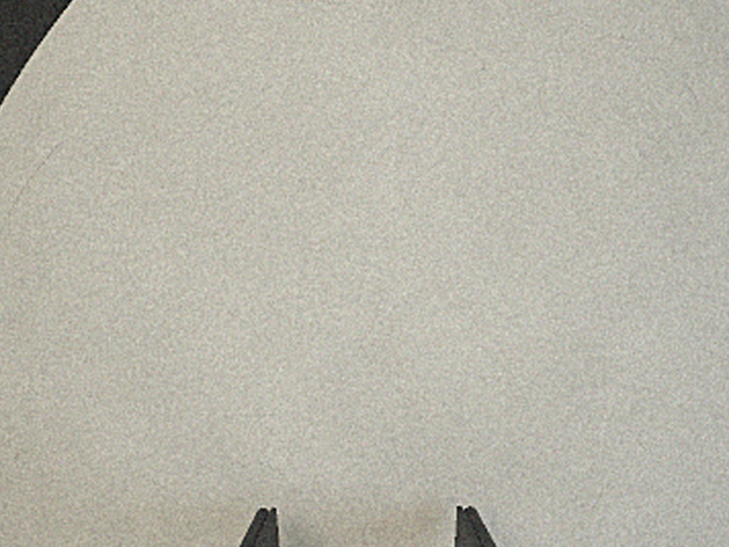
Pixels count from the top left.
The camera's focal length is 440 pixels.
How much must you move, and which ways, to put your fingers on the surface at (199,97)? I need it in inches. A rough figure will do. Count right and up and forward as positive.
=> -2, 6, 0
